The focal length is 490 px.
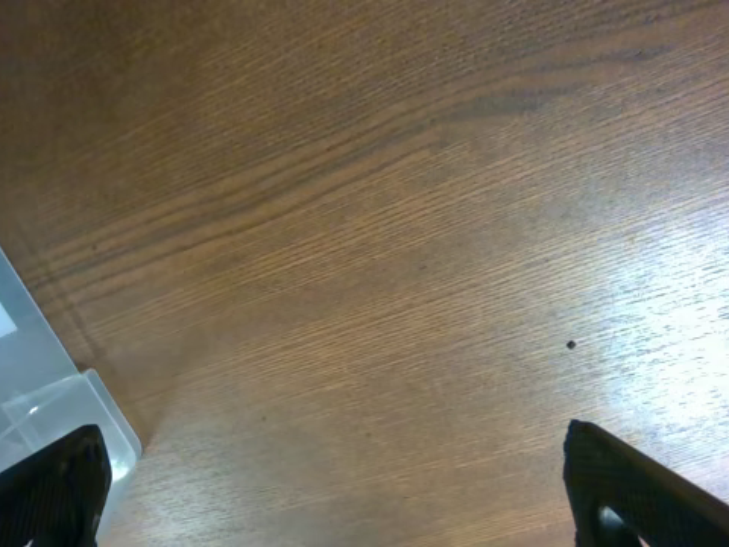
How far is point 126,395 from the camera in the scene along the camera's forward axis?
0.29 metres

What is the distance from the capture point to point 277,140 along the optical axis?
24.2 cm

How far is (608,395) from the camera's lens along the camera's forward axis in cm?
28.0

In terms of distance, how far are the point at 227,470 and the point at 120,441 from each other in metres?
0.07

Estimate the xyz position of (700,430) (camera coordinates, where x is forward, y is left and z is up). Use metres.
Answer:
(0.284, -0.184, -0.086)

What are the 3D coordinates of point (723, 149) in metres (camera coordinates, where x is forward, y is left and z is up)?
(0.237, -0.163, 0.057)

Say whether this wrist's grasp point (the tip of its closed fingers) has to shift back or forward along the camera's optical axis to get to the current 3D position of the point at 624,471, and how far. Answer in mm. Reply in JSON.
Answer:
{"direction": "back", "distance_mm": 17}

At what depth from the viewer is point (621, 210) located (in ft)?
0.81

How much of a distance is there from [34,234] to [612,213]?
307 mm

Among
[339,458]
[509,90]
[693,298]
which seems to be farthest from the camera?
[339,458]

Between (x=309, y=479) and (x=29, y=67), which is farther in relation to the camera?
(x=309, y=479)

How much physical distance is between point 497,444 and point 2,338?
30.3 cm

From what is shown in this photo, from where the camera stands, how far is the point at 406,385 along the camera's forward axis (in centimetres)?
28.3

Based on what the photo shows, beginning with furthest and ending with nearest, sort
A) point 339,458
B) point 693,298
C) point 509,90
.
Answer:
point 339,458
point 693,298
point 509,90

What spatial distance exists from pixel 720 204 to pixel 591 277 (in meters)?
0.07

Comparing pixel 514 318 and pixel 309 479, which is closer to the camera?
pixel 514 318

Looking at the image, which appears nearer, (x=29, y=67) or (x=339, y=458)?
(x=29, y=67)

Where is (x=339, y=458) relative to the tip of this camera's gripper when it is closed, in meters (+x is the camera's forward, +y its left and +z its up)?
(0.207, 0.008, -0.078)

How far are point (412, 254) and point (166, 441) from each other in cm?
19.6

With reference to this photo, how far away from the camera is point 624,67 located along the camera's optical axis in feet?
0.74

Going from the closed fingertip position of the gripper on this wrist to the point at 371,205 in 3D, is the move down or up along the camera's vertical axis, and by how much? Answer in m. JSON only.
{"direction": "up", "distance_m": 0.069}

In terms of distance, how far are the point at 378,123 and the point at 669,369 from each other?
0.20 m

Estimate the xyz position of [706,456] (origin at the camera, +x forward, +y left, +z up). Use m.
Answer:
(0.289, -0.190, -0.102)

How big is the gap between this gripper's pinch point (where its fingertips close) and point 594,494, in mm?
47

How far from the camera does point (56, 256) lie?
0.27m

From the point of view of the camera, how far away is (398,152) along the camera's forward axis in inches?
9.53

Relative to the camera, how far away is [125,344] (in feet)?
0.93
